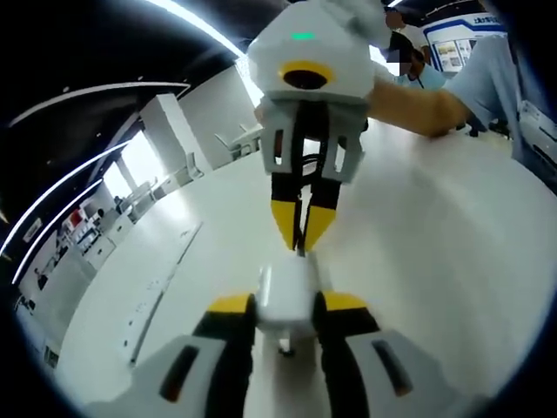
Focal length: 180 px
Of pixel 277,328 and pixel 375,174, which has the smaller depth? Reply in plain English. Should be pixel 277,328.
Find the distance between pixel 278,302 and the camera. Reply in plain English. Somewhere near 9.2 cm.
How far away does pixel 192,115 sit from the point where this was shot? Reply in plain English. It's 403.9 cm away.
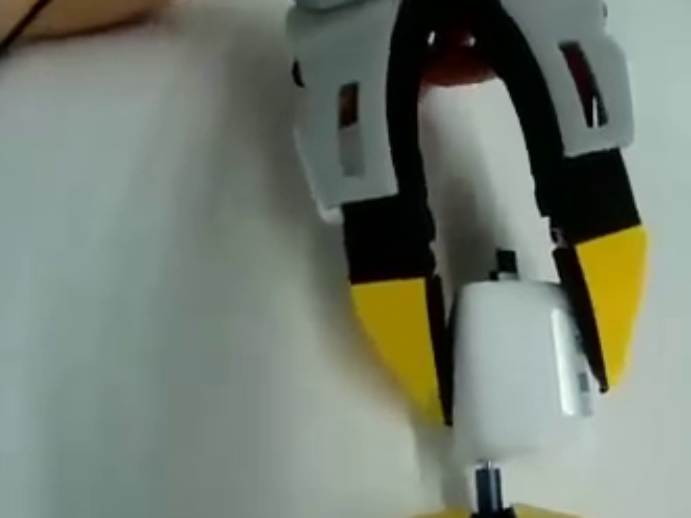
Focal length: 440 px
Of pixel 675,416 and pixel 220,80, which has the smaller depth? Reply in plain English. Should be pixel 675,416.
Find the distance between pixel 191,362 and the camera. Reply in plain English. Somewhere near 14.2 cm.
How far away does pixel 616,512 sit from the point where this was shot? Reply in plain English. It's 11.1 cm away.
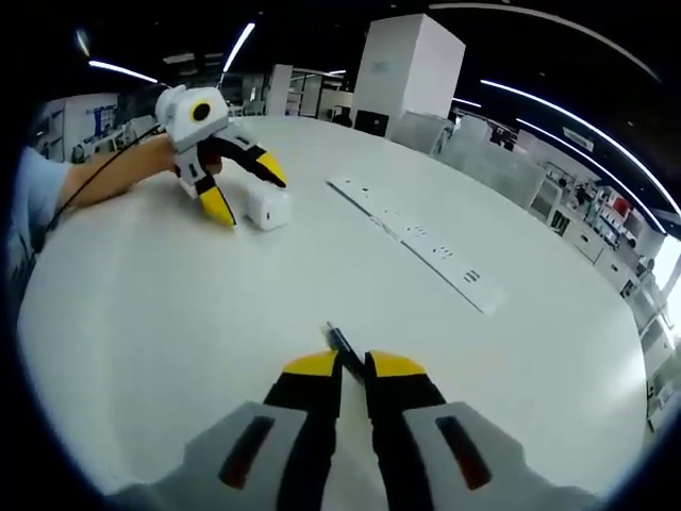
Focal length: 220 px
Of the power strip at 417,231 and pixel 408,196, which has the smaller depth? Reply in plain English. Should be the power strip at 417,231.
Find the distance between the adapter at 266,209 and the camera. Reply in plain English. Somewhere near 20.3 cm.
How far away does pixel 330,105 sit from the point where this was shot? Reply in plain English. It's 498.1 cm away.
